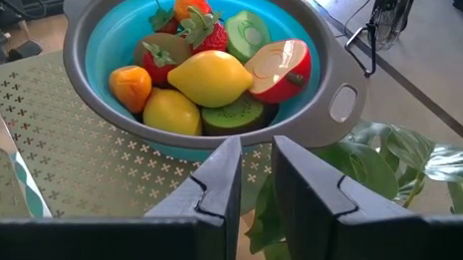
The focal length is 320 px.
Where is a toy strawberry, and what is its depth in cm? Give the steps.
Position in the image: (205, 31)
Edge pixels: (184, 30), (223, 26)
Span in pixels = sqrt((223 - 184)^2 + (30 - 26)^2) = 39 px
Real span: about 3.1 cm
Distance from the camera = focal length * real span / span in pixels = 320 * 3.1 / 39 = 25.4 cm
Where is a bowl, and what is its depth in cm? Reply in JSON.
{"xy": [110, 6], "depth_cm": 26.4}
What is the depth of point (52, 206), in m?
0.22
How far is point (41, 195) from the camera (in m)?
0.22
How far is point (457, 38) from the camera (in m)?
2.19
